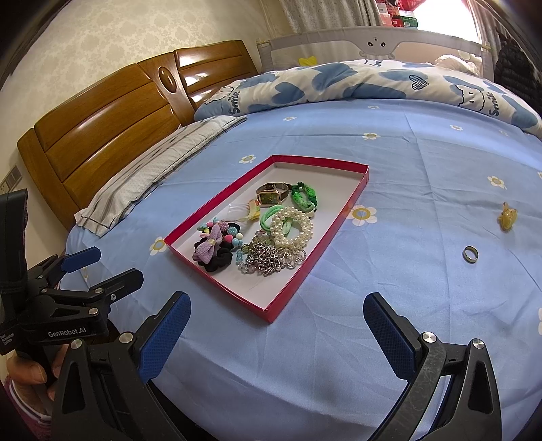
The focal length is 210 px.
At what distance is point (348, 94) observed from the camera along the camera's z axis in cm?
71.8

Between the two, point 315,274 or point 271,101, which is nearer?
point 315,274

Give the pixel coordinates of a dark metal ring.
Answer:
(471, 253)

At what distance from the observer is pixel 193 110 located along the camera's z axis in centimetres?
103.7

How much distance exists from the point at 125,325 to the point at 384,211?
404mm

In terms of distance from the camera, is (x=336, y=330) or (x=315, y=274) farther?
(x=315, y=274)

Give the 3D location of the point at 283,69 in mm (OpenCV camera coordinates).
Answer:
(68, -1407, 1399)

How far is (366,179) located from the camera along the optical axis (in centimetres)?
30.5

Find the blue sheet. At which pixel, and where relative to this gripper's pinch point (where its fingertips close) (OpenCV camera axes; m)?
[423,210], offset (0.211, -0.067, 0.112)

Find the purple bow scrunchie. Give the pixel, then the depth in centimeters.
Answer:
(210, 253), 24.1 centimeters

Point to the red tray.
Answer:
(276, 306)

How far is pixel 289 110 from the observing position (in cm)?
78.6

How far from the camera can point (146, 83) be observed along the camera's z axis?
73.9 centimetres

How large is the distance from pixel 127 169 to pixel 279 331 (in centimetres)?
86.3

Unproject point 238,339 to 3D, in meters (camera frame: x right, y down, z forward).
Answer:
(-0.036, 0.103, 0.180)

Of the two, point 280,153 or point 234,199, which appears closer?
point 234,199

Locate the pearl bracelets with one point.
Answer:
[291, 227]

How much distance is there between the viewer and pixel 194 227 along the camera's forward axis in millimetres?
325

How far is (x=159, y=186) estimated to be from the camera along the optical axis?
0.559 metres

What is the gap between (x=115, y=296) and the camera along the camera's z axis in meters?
0.115

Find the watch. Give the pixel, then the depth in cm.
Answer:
(271,196), 32.3 cm

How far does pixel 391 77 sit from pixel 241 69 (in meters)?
1.221

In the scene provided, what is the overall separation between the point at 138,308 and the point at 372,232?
334mm
